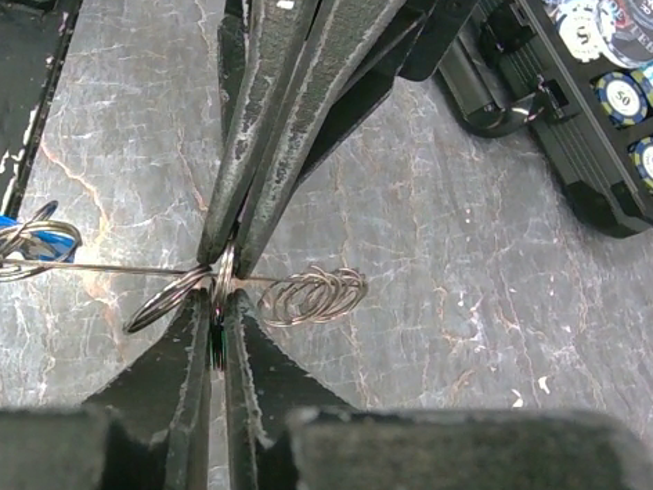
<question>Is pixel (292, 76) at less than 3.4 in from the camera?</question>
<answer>no</answer>
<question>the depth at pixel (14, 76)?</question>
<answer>Looks like 13.2 in.</answer>
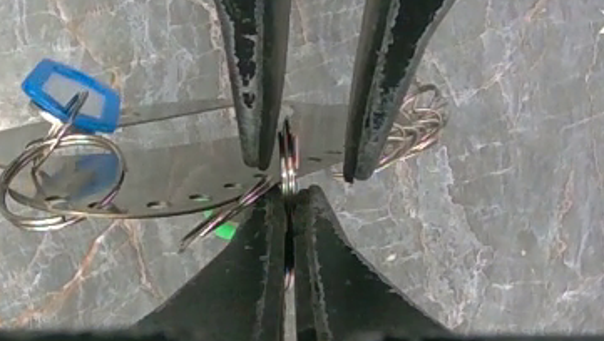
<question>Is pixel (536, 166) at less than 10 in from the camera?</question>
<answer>no</answer>
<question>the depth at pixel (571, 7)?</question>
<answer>Looks like 13.8 in.</answer>
